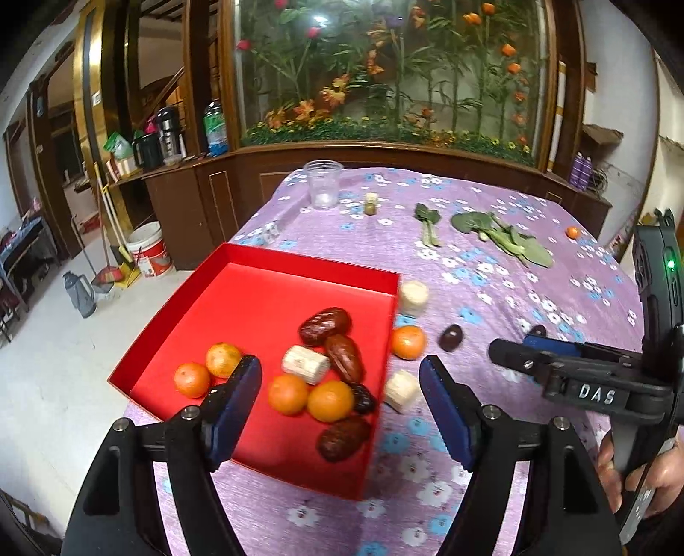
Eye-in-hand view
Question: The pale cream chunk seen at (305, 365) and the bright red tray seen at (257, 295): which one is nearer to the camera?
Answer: the pale cream chunk

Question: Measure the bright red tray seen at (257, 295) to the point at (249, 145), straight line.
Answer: 133 centimetres

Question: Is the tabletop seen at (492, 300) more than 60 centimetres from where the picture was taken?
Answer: no

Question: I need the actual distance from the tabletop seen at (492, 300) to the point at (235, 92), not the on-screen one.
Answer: 153 centimetres

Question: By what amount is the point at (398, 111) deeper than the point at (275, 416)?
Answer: 94 centimetres

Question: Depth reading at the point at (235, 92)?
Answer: 106 centimetres

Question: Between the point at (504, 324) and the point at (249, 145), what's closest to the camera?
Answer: the point at (504, 324)

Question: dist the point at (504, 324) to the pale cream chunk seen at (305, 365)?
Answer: 23 centimetres

